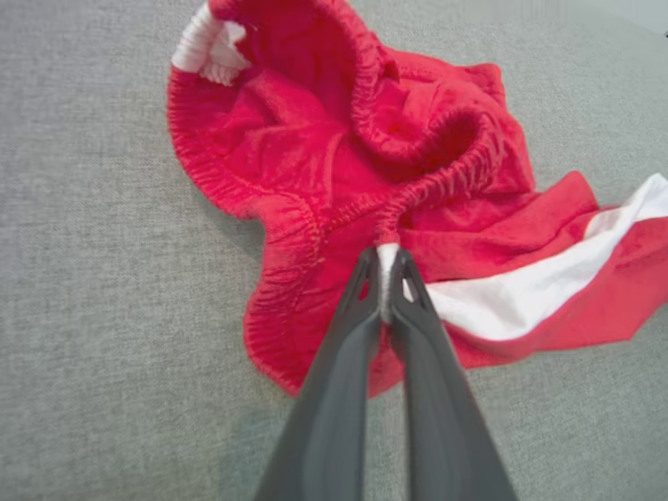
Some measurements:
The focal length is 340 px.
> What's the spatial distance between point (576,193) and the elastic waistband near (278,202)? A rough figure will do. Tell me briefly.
roughly 147mm
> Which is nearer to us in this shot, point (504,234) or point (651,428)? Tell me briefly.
Point (504,234) is nearer the lens.
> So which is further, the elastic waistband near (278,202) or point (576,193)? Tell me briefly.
point (576,193)
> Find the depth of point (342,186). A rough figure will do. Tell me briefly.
Somewhere near 123mm.
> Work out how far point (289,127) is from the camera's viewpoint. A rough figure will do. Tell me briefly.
Around 124mm.
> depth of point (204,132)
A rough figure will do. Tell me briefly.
Roughly 131mm from the viewpoint.
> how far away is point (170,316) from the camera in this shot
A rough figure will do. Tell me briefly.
Roughly 126mm.
